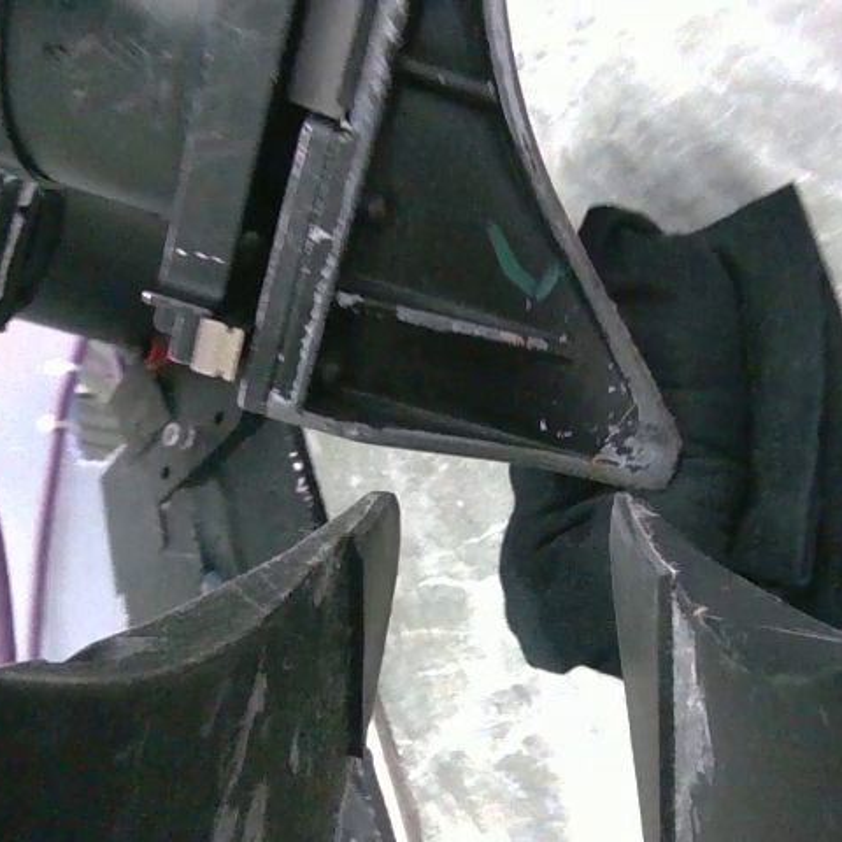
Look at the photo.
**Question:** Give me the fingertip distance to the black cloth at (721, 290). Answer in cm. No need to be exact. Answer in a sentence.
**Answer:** Right now, the black cloth at (721, 290) is 8 centimeters from the gripper tips.

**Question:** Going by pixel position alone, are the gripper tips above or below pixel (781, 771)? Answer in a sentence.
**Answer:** The gripper tips appear above pixel (781, 771) in the photo.

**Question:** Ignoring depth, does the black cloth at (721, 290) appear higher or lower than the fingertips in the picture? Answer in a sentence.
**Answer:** The black cloth at (721, 290) is higher in the picture.

